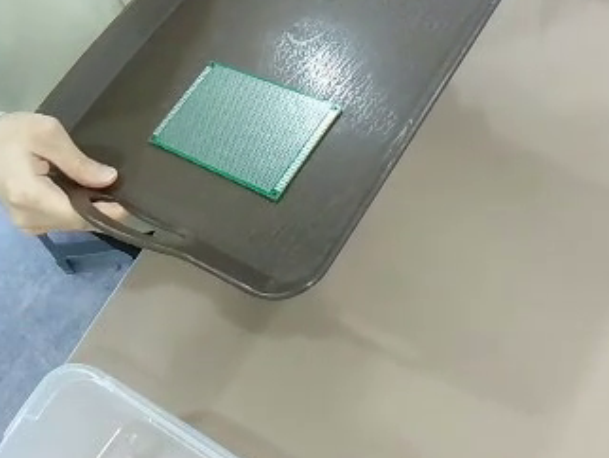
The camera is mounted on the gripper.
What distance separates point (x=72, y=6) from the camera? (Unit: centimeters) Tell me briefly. Approximately 57.4 centimeters.
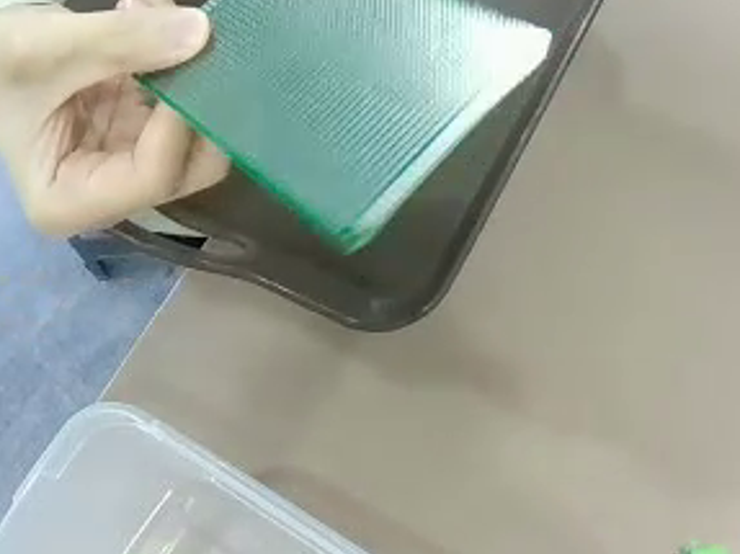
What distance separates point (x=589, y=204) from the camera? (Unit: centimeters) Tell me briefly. Approximately 58.8 centimeters.
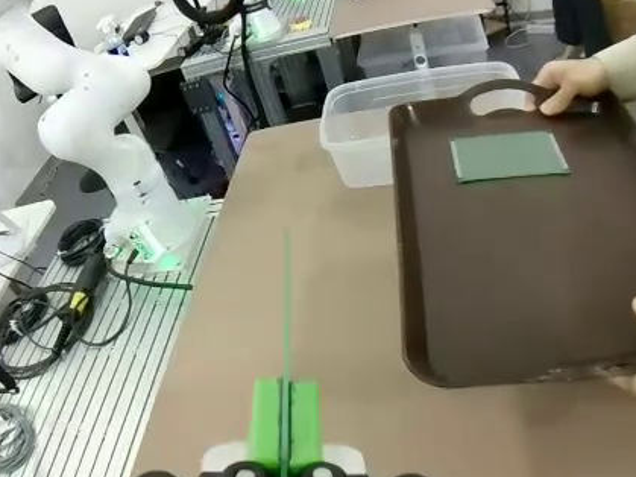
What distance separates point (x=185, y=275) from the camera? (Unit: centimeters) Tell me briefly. Approximately 102.9 centimeters.
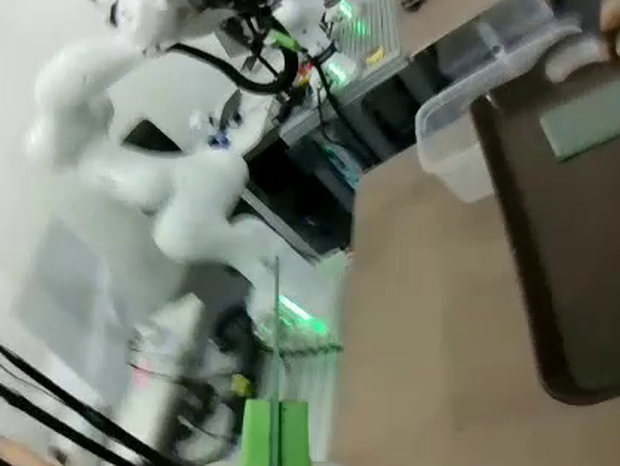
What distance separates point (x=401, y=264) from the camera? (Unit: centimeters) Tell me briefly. Approximately 81.7 centimeters.
